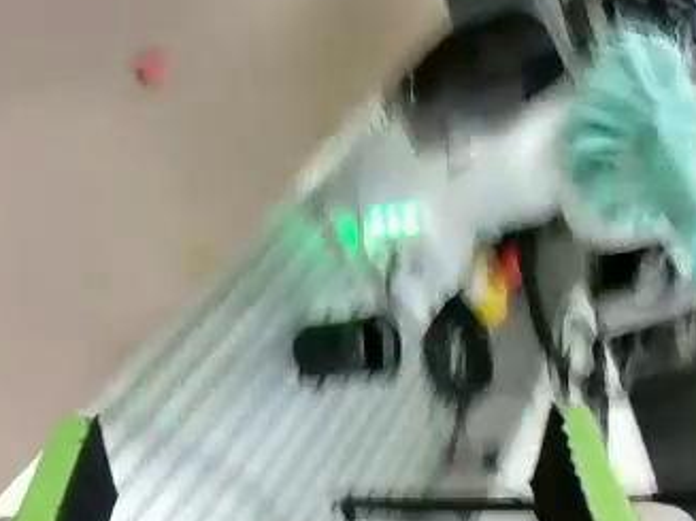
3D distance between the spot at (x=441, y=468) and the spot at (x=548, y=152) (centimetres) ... 47.7
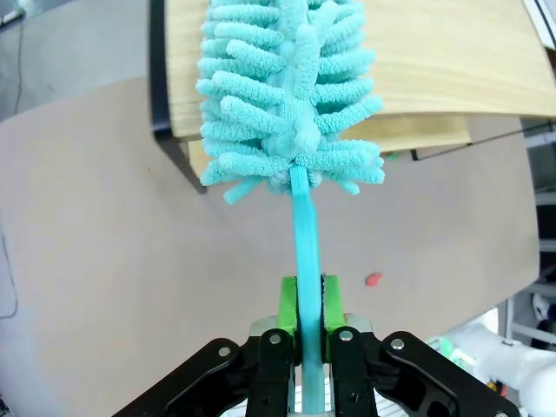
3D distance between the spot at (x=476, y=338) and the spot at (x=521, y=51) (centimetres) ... 75.7
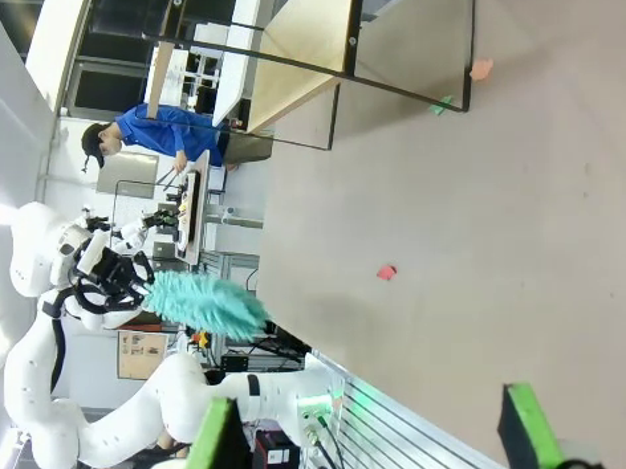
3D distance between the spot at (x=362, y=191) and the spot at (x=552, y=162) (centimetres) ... 38.2
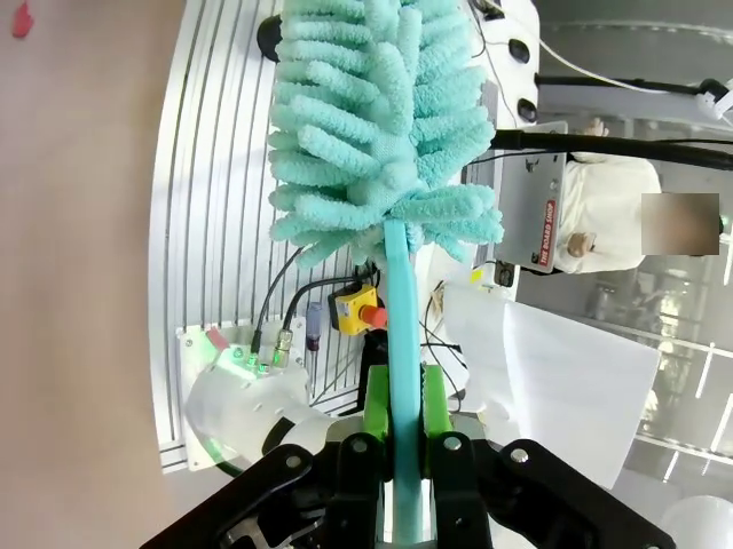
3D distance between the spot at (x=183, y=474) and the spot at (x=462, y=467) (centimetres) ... 67.5
